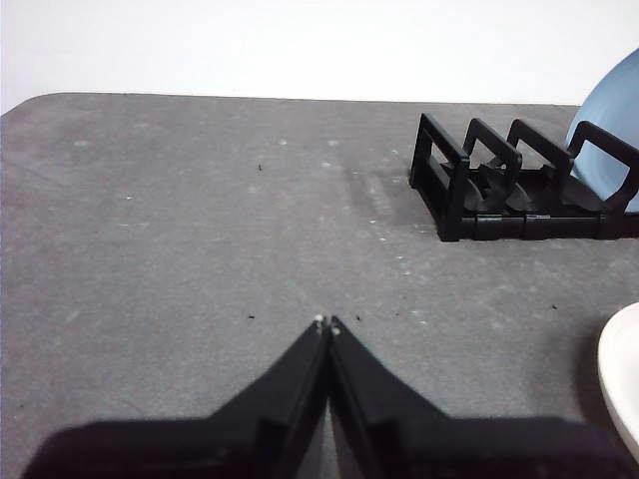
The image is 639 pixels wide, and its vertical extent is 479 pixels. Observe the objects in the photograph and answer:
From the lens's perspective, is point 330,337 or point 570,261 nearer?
point 330,337

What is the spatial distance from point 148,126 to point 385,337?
453 millimetres

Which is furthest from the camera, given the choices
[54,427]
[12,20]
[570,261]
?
[12,20]

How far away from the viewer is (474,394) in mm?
265

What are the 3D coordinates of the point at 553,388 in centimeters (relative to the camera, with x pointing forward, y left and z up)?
(27.2, -13.5, -8.9)

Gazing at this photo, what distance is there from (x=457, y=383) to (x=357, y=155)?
34.7 centimetres

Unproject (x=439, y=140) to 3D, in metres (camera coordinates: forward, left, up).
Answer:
(0.425, -0.106, 0.094)

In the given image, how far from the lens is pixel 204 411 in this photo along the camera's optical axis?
0.245 m

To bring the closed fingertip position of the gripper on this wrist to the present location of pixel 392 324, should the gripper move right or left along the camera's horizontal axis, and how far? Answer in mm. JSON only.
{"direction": "right", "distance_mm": 45}

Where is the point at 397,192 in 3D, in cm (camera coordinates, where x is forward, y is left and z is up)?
(47.9, -7.5, 5.1)

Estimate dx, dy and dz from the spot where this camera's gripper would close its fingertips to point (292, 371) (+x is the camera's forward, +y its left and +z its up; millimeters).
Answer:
(-38, 7, -1)

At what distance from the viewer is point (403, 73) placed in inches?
29.64

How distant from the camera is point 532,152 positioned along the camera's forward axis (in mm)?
599

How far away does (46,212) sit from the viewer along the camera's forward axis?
402mm

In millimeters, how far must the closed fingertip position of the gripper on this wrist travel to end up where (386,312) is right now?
193

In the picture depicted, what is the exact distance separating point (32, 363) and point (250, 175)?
0.283 metres

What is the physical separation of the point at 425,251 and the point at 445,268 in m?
0.026

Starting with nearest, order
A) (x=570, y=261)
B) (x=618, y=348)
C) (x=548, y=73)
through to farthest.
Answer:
(x=618, y=348) < (x=570, y=261) < (x=548, y=73)

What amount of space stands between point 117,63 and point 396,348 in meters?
0.628

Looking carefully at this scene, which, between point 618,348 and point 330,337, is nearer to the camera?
point 330,337

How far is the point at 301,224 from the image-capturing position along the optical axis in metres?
0.411

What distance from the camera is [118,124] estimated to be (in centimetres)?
59.3

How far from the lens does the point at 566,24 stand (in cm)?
74.4

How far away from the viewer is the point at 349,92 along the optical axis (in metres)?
0.755

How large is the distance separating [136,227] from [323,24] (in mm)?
467

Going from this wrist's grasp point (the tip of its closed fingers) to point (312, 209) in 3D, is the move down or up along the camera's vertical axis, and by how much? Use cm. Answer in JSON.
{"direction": "up", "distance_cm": 5.7}

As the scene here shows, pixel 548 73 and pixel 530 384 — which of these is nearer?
pixel 530 384
